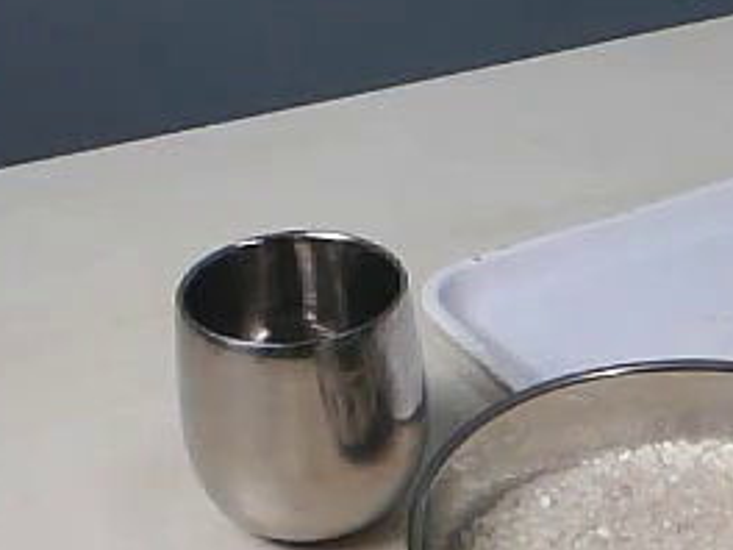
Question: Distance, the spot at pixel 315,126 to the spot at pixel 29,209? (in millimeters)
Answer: Approximately 163 millimeters.

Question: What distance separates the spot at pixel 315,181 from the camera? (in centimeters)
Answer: That's 67.4 centimeters.

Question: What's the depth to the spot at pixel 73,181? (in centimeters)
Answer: It's about 69.1 centimeters away.

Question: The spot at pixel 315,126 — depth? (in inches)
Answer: Estimated at 29.0 inches.

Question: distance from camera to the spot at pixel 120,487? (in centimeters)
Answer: About 45.8 centimeters.

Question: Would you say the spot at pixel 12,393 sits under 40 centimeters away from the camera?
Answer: Nope

